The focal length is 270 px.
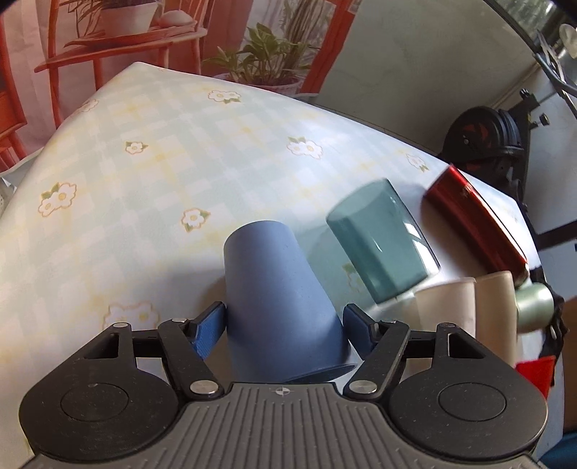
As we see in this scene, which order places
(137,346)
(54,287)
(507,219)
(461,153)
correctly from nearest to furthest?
1. (137,346)
2. (54,287)
3. (507,219)
4. (461,153)

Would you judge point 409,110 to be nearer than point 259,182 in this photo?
No

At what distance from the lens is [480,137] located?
0.92 meters

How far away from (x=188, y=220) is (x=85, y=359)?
0.16 metres

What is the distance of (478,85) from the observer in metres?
0.93

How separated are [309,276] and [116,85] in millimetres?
373

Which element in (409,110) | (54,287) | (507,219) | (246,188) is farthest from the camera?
(409,110)

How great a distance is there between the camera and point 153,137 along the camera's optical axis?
0.24 meters

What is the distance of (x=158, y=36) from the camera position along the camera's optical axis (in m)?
0.46

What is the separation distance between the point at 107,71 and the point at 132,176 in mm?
531

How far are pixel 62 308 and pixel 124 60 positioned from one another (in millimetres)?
633

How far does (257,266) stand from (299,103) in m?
0.31

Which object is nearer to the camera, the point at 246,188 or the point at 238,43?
the point at 246,188

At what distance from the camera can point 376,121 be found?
4.161 ft

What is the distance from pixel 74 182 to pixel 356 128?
36.8 centimetres

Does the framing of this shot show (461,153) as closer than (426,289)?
No

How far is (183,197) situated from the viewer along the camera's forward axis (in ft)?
0.73

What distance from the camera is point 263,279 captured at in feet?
0.43

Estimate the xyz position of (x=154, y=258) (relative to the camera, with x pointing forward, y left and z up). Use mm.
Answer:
(190, 99, -10)

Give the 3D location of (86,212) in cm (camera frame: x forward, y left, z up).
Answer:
(18.6, 17.1, 2.8)

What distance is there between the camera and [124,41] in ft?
1.36

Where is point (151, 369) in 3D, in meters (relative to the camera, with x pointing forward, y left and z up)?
(0.144, 0.085, -0.080)

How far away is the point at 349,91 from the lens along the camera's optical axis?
3.709ft
